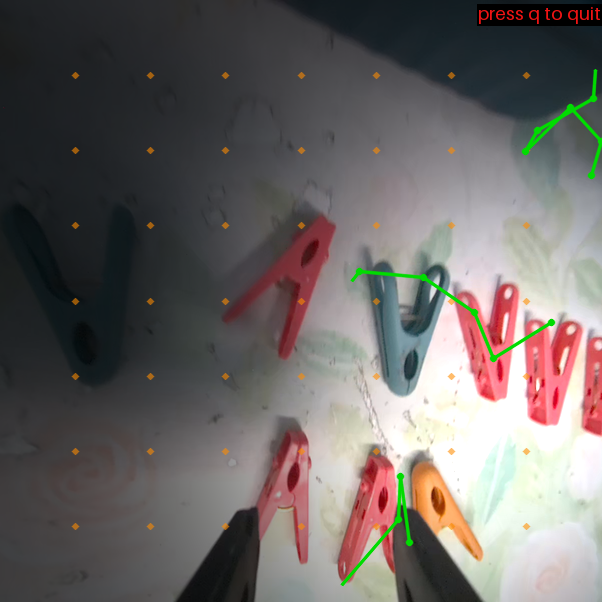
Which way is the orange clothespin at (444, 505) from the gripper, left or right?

right

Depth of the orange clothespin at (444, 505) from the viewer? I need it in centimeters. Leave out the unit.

17

